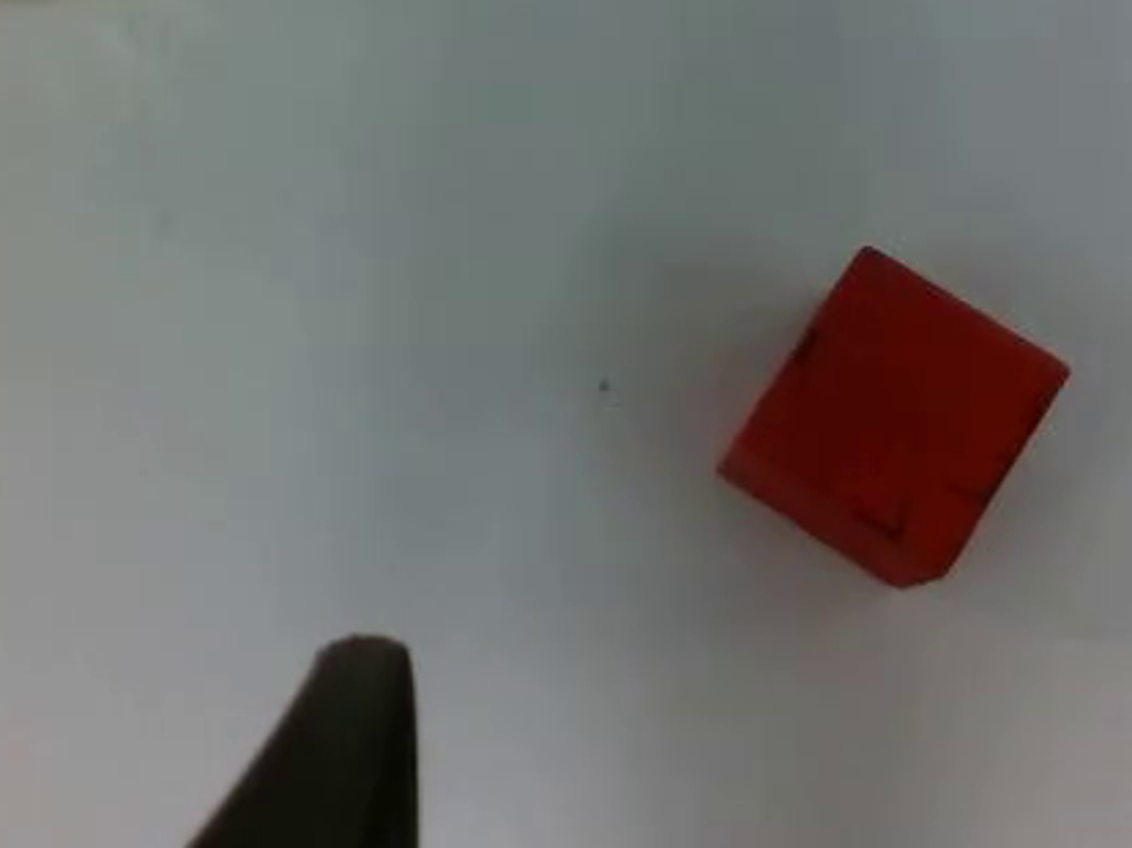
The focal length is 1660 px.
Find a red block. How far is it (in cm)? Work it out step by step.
Location: (895, 417)
Edge pixels: (789, 358), (999, 487)
Apparent size = sqrt((999 - 789)^2 + (487 - 358)^2) = 246 px
Physical size ≈ 4.8 cm
Distance from the camera = focal length * physical size / apparent size = 1660 * 4.8 / 246 = 32.4 cm
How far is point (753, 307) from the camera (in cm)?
39.9
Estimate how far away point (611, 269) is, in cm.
40.3
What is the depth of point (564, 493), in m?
0.39
